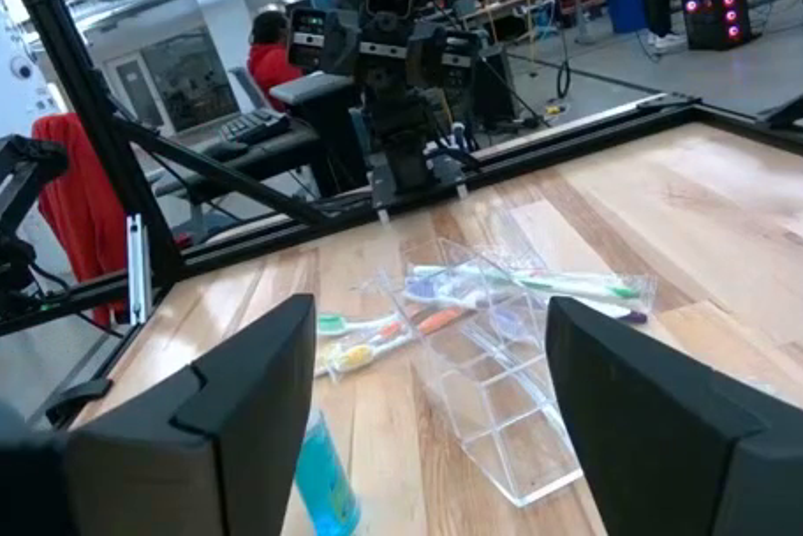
What side-to-side motion aligns the claw with the bottle? Roughly is fine. Answer in a sentence. -> The side offset from the fingertips to the bottle works out to 4 cm to the left.
how much further forward from the fingertips to the bottle
Roughly is fine. Answer in a sentence. -> The forward offset of the bottle from the gripper's fingertips along the tool axis is 13 cm.
Should the gripper go up or down in the onboard camera view so it's aimed squarely at the bottle? Answer in a sentence. -> In this camera frame, the fingers aim at the bottle once they move down.
